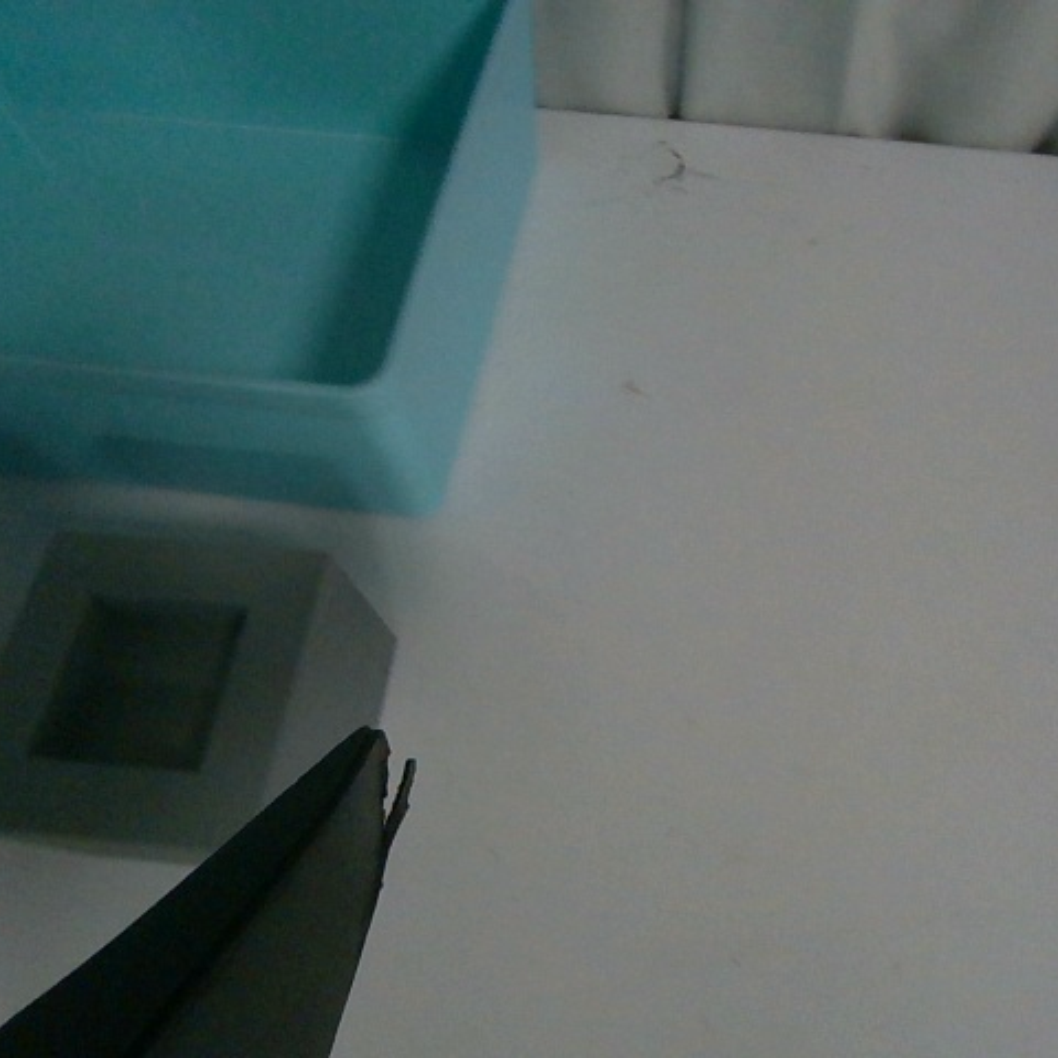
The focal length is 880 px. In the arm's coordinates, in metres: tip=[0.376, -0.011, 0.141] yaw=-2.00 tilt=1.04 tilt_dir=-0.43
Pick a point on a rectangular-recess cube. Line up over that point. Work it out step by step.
Rectangular-recess cube: pixel (153, 691)
Spot straight below the gripper: (658, 936)
Offset right in the image ≈ -0.158 m
Offset up in the image ≈ 0.061 m
Image right, in the arm's axes = (cos(yaw), sin(yaw)) = (cos(-2.00), sin(-2.00)) = (-0.416, -0.909)
Image up, in the arm's axes = (-sin(yaw), cos(yaw)) = (0.909, -0.416)
Move = offset right × image right + offset up × image up = -0.158 × (-0.416, -0.909) + 0.061 × (0.909, -0.416) = (0.121, 0.118) m
New position = tip + move = (0.376, -0.011) + (0.121, 0.118) = (0.497, 0.107) m
Distance to move = √(0.121² + 0.118²) = 0.169 m
Lined up to begin with (within 0.02 m)? 0.169 ≥ 0.02, so no
